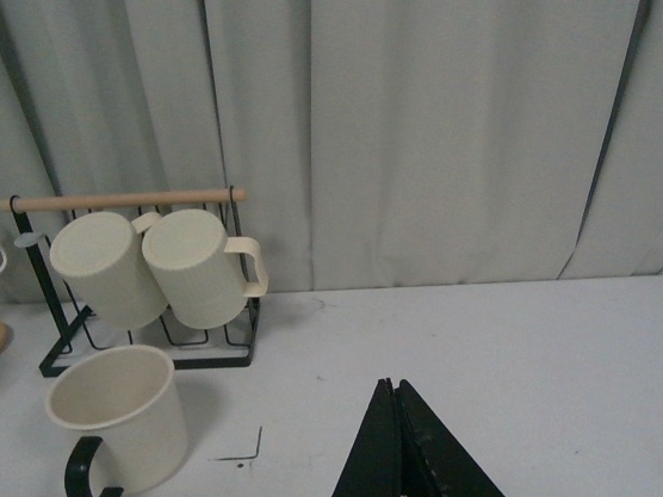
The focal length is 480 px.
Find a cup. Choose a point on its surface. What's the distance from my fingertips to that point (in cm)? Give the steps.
Where the fingertips would meet: pixel (372, 388), depth ≈ 10.0 cm
Cup: pixel (116, 401), depth ≈ 41.8 cm
Ahead = object depth − fingertip depth = 41.8 − 10.0 = 31.8 cm
Right of the fingertips ≈ -20.2 cm
Down from the fingertips ≈ 8.3 cm
Distance = √(ahead² + right² + down²) = √(31.8² + (-20.2)² + 8.3²) = 38.6 cm
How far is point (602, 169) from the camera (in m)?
0.563
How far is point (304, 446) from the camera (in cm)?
42.0
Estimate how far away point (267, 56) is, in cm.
45.4
